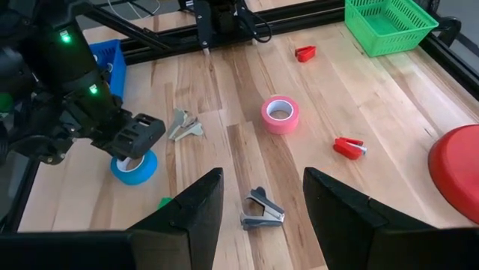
If you flipped this picture across its vertical axis, on which side of the blue tape roll at pixel (x=133, y=176) would the pink tape roll at pixel (x=281, y=103) be: right or left?
left
Which side of the pink tape roll at pixel (x=281, y=103), left or right in the camera view, faces away from the blue tape roll at pixel (x=133, y=176)?
right
